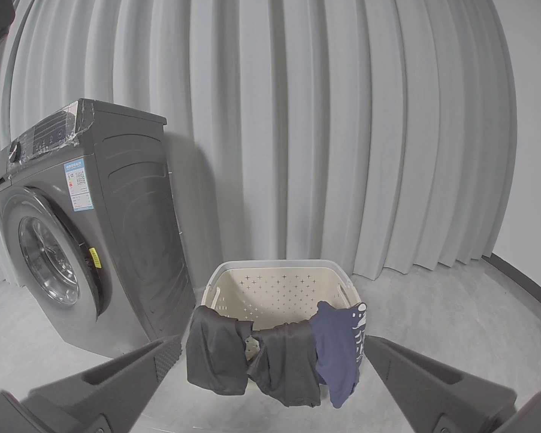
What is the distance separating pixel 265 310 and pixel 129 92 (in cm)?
106.5

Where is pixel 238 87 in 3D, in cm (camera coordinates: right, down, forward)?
(-13.4, -55.9, 77.3)

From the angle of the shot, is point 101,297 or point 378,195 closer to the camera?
point 101,297

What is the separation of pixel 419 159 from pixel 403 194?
203mm

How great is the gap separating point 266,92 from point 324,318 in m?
0.787

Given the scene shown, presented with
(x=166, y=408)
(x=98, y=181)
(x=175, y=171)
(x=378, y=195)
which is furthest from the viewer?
(x=378, y=195)

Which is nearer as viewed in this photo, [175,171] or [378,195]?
[175,171]

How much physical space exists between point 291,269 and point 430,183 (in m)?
0.870

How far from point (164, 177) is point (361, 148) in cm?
80.8

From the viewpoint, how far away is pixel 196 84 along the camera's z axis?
0.726m

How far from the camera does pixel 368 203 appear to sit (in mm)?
935

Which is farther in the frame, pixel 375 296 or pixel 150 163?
pixel 375 296

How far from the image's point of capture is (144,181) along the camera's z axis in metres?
0.523

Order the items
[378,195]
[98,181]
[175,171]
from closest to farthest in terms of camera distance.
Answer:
[98,181] → [175,171] → [378,195]

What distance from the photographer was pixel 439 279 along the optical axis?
963 millimetres

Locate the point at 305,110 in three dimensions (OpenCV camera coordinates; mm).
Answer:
(142, -433, 756)

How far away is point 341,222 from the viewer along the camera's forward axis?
36.27 inches

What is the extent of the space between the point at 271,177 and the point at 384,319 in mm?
800

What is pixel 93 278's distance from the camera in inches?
14.32

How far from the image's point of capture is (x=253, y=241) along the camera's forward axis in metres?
0.962

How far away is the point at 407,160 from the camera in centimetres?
89.5

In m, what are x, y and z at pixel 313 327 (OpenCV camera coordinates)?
(0.089, 0.226, 0.360)

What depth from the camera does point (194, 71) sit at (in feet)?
2.352
